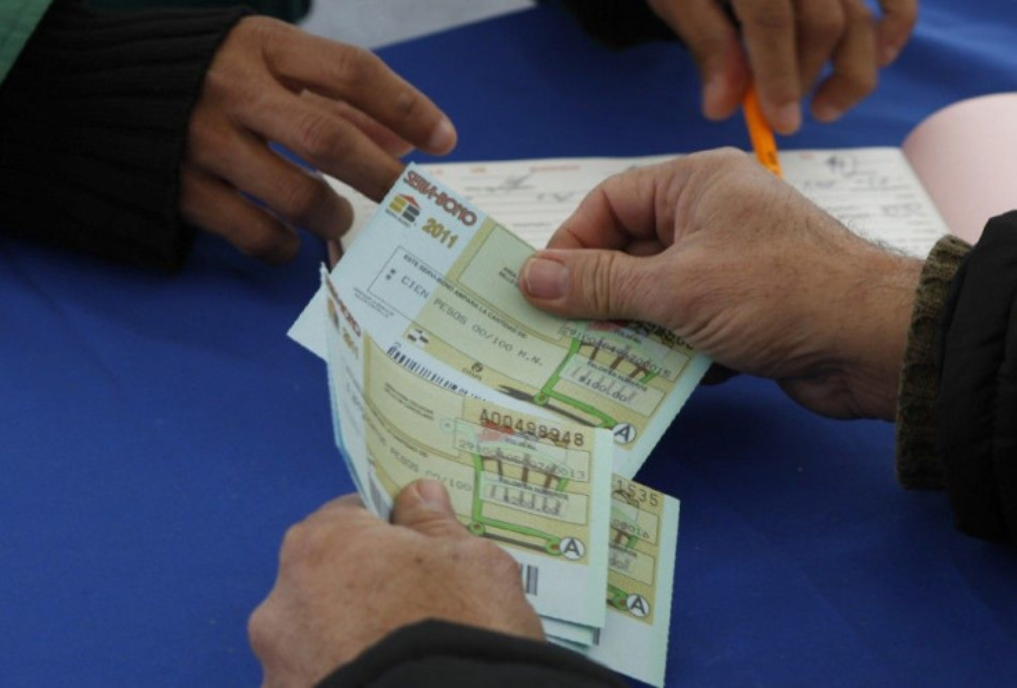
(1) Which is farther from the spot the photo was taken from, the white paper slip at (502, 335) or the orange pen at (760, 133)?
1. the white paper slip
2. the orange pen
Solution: 2
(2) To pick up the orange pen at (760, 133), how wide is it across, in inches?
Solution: 0.4 in
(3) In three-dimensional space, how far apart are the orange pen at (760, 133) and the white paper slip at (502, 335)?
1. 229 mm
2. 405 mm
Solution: 1
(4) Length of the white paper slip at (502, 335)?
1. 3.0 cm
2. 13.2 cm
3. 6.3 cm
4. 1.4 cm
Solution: 2
